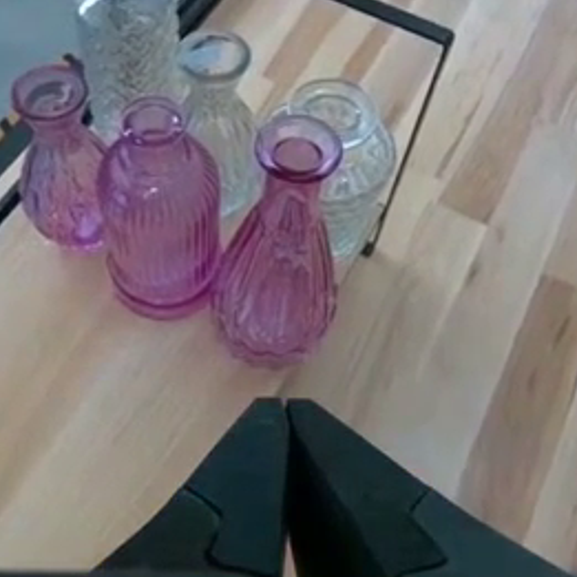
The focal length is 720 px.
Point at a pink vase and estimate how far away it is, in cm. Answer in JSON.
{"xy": [160, 180], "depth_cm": 33.0}
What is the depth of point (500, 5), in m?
0.61
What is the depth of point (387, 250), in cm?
48.7
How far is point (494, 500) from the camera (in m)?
0.41
